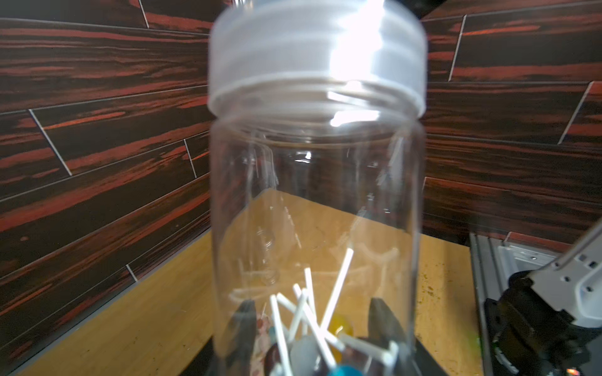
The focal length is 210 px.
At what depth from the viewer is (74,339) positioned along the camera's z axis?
40.5cm

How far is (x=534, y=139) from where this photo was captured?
1.477 feet

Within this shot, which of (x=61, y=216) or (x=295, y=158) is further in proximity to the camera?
(x=61, y=216)

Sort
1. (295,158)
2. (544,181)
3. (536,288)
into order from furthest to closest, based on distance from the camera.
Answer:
(544,181) → (536,288) → (295,158)

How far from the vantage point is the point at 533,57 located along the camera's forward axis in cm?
40.6

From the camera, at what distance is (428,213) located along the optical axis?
624mm

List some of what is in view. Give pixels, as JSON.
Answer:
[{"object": "clear plastic jar", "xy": [315, 195]}]

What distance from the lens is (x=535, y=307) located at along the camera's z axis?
28.5 cm

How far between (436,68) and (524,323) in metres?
0.47

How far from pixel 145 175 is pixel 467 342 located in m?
0.74

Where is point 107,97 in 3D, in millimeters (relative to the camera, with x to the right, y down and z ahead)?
(-401, -174, 419)

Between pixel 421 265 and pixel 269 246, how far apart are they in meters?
0.52

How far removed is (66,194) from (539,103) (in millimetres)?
929

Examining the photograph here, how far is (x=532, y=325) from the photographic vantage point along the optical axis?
0.928 ft

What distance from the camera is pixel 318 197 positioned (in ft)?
0.46

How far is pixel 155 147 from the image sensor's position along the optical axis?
50.8cm

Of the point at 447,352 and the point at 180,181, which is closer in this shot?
the point at 447,352

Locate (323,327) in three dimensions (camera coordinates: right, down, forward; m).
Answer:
(0.004, 0.037, 0.060)
